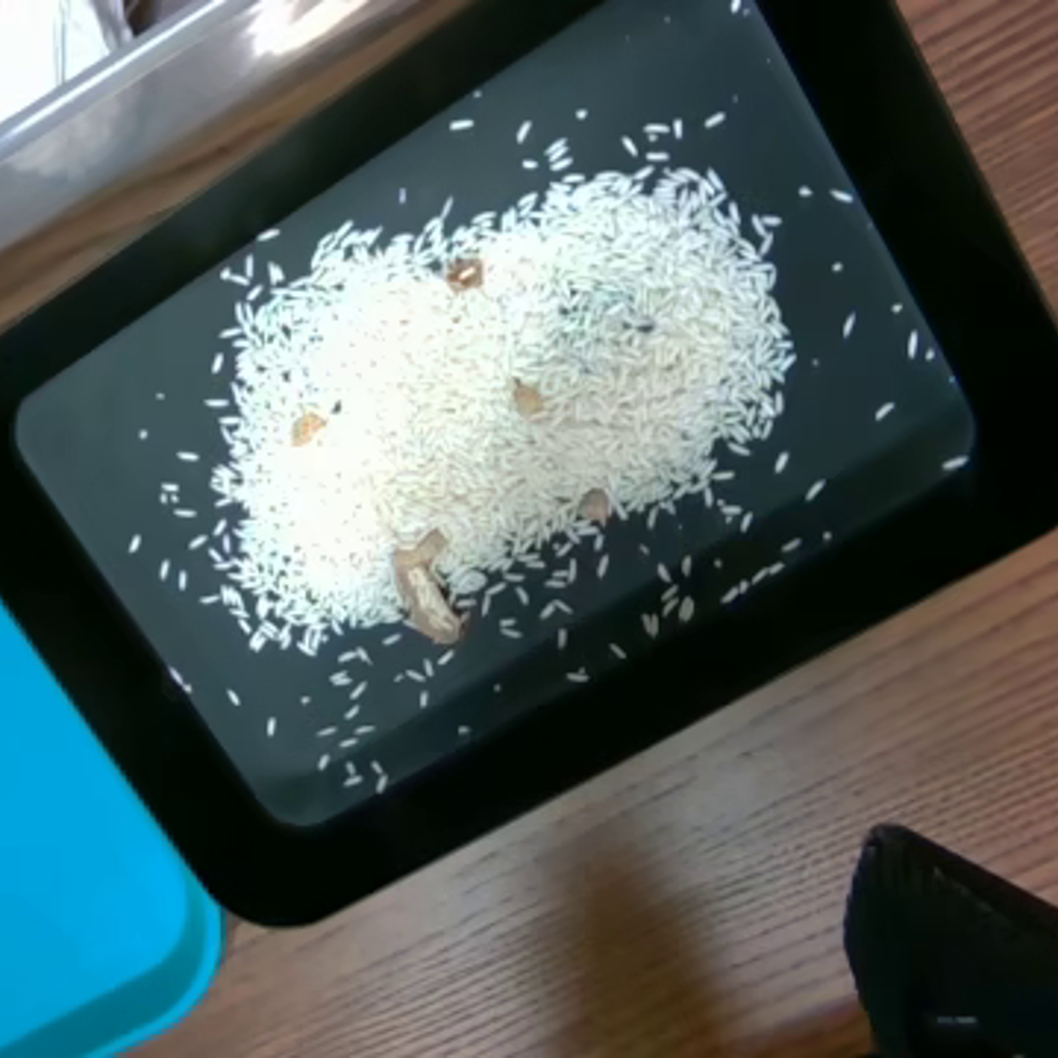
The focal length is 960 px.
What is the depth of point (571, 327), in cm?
27.7
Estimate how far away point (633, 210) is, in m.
0.270
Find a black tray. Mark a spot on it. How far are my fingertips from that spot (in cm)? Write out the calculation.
Where the fingertips would meet: pixel (386, 875), depth ≈ 9.5 cm
Black tray: pixel (60, 421), depth ≈ 29.5 cm
Ahead = object depth − fingertip depth = 29.5 − 9.5 = 20.0 cm
Right of the fingertips ≈ -10.2 cm
Down from the fingertips ≈ -6.7 cm
Total distance = √(ahead² + right² + down²) = √(20.0² + (-10.2)² + (-6.7)²) = 23.4 cm
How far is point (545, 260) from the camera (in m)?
0.274
